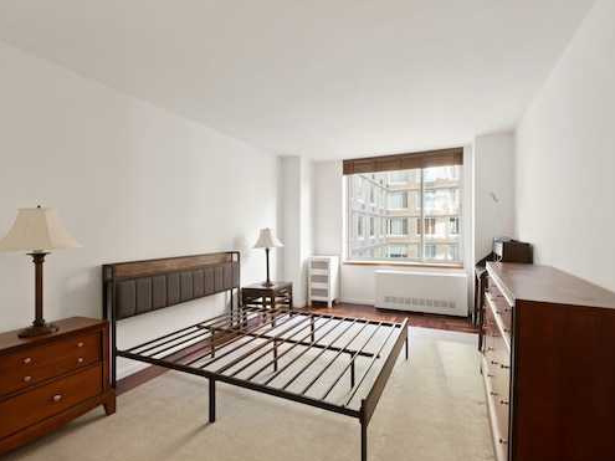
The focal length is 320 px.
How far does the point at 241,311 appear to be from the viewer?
351 centimetres

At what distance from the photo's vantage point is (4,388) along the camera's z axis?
175 cm

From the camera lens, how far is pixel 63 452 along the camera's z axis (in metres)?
1.85

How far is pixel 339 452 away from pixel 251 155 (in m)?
3.88

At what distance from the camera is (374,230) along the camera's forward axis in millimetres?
6028

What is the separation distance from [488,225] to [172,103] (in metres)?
4.01

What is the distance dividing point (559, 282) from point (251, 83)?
2661 millimetres

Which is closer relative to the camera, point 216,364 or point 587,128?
point 587,128

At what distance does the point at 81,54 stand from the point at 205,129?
1.59 m

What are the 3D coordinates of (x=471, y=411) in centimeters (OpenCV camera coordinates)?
(118, 131, 220)

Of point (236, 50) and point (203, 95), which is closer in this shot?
point (236, 50)

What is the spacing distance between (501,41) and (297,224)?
12.1 ft

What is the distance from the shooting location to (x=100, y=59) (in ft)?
7.86

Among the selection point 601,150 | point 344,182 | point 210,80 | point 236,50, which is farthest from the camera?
point 344,182

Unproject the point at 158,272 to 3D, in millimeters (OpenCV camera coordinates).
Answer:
(-1456, 421, 3125)

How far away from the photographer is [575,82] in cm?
204

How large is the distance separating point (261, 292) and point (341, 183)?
2.59 metres

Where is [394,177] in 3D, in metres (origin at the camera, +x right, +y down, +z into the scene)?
(1.61, -0.97, 5.83)

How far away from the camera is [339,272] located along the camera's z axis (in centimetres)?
571

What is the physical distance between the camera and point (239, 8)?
1870 millimetres

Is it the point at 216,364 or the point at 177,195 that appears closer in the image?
the point at 216,364

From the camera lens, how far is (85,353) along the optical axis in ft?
7.04

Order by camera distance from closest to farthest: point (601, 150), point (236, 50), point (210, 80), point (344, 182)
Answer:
1. point (601, 150)
2. point (236, 50)
3. point (210, 80)
4. point (344, 182)
